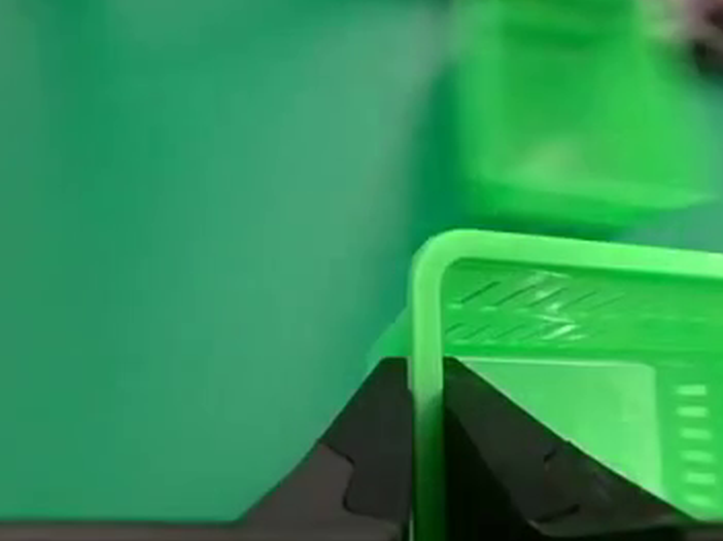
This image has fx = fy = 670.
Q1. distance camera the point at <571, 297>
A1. 128 mm.

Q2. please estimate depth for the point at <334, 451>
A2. 72 mm.

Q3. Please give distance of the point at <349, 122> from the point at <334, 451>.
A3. 318 mm.

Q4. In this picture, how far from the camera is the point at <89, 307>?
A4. 300 mm.

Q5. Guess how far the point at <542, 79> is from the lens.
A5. 410 mm.

